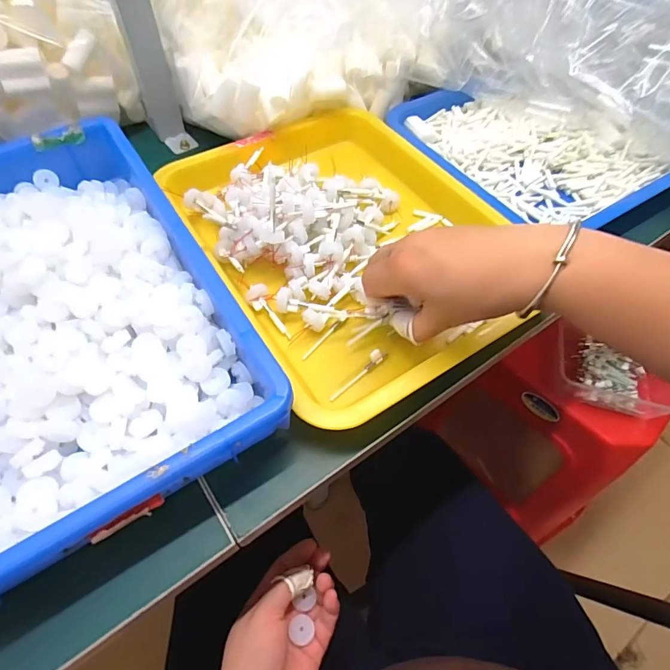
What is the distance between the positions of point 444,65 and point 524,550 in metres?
0.561

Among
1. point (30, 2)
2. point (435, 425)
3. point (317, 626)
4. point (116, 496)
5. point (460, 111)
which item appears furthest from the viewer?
point (435, 425)

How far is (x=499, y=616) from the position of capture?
0.380 m

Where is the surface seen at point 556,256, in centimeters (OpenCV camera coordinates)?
(12.7, -4.5, 24.9)

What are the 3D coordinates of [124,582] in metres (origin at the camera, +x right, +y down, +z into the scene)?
(-0.128, 0.151, 0.265)

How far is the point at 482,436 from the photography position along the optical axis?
102.1cm

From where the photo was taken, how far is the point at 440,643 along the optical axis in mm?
393

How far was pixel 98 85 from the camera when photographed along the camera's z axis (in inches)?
17.78

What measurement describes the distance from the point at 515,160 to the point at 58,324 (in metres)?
0.480

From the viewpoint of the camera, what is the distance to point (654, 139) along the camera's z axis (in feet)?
1.525

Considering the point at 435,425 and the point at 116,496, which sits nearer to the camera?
the point at 116,496

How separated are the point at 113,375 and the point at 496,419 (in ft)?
2.875

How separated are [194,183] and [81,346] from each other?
0.672 feet

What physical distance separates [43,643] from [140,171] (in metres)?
0.345

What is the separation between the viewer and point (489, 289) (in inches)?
10.53

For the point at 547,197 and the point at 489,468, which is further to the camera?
the point at 489,468

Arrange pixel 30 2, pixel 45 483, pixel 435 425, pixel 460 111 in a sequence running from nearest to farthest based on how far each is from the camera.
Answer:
pixel 45 483 → pixel 30 2 → pixel 460 111 → pixel 435 425

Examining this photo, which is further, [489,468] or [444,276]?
[489,468]

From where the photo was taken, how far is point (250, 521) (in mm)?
283

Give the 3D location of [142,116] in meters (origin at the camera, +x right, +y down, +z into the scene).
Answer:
(-0.226, -0.256, 0.512)

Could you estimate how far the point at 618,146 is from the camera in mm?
486

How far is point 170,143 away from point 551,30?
17.68 inches

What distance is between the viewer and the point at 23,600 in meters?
0.257
